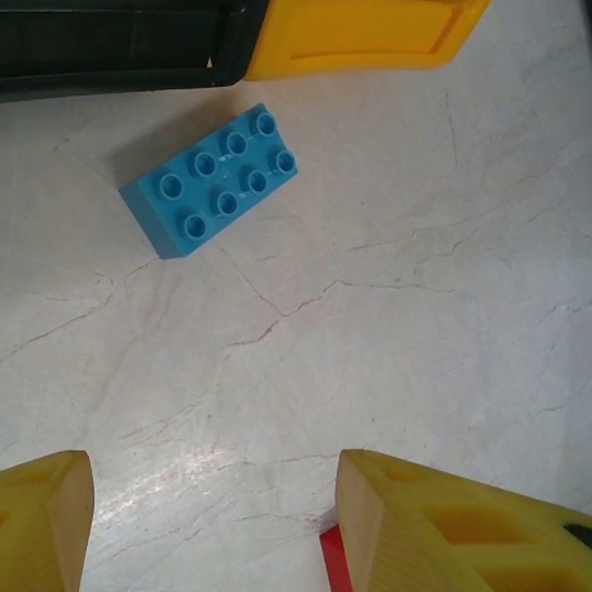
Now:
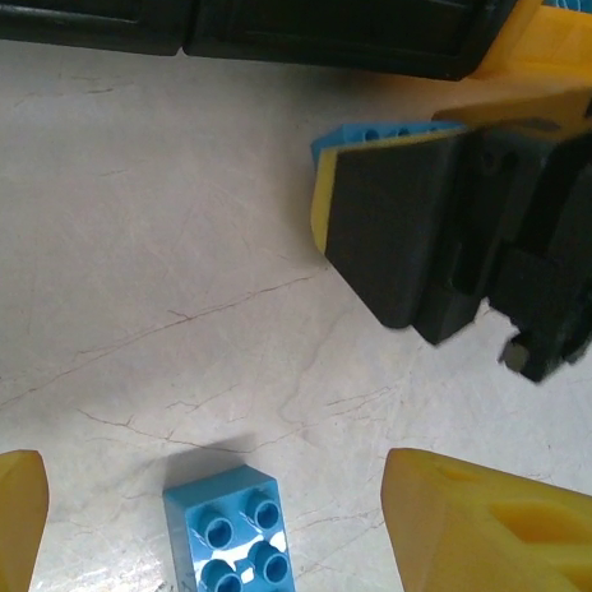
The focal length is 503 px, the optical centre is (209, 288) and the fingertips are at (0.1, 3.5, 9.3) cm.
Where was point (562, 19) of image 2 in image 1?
[336, 7]
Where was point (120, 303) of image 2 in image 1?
out of view
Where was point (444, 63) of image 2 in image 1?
[204, 74]
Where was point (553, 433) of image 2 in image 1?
[376, 406]
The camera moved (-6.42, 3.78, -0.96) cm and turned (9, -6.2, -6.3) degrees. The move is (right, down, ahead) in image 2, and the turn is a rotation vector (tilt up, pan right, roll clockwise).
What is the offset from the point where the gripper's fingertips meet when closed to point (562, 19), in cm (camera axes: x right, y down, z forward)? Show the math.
Same point in image 1: (336, 7)
Lens distortion: small
Without the rotation = (336, 7) rotated by (-9, 6.2, 6.3) degrees = (410, 113)
Disparity in x = 410 − 562 = -152 px
Pixels from centre = 410 − 209 = 201 px
Depth = (focal length × move right − pixels from centre × move ahead) ÷ disparity = (503 × (-6.42) − 201 × (-0.96)) ÷ (-152) = (-3229.26 − (-192.96)) ÷ (-152) = -3036.3 ÷ (-152) = 20.0 cm
Right of the camera ≈ 14.2 cm
Down from the camera ≈ -10.8 cm
Offset = (right, down, depth) − fingertips = (14.2, -10.8, 20.0) − (0.1, 3.5, 9.3) = (14.1, -14.3, 10.7) cm
Between the fingers? no
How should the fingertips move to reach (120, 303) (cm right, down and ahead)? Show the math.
Same point in image 1: out of view, so can't triangulate
Depth ≈ 16.0 cm
Right of the camera = (x − centre x) × depth ÷ focal length = (120 − 209) × 16.0 ÷ 503 = -2.8 cm
Down from the camera = (y − centre y) × depth ÷ focal length = (303 − 288) × 16.0 ÷ 503 = 0.5 cm
Offset = (right, down, depth) − fingertips = (-2.8, 0.5, 16.0) − (0.1, 3.5, 9.3) = (-2.9, -3.0, 6.7) cm
Between the fingers? no
